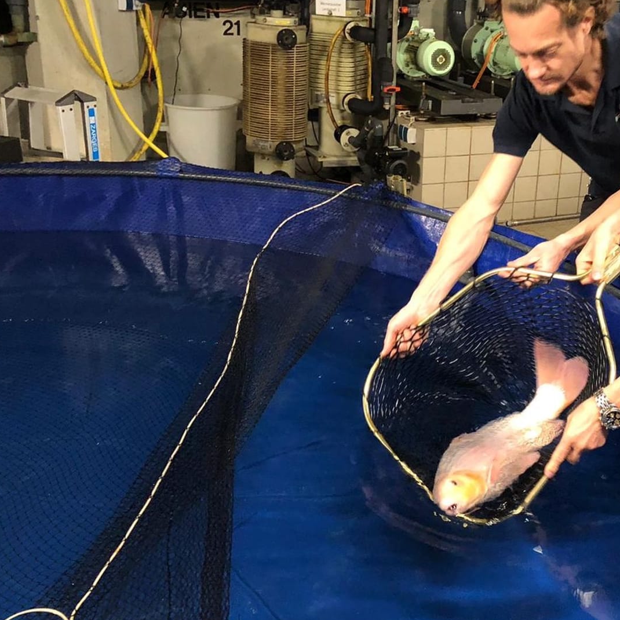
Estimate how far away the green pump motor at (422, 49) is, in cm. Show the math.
Endpoints: (396, 51), (454, 51)
True span ≈ 29.1 cm
Span in the image = 454 - 396 = 58 px
Focal length ≈ 830 px
Distance = focal length · true span / span in the image = 830 · 29.1 / 58 = 416.4 cm
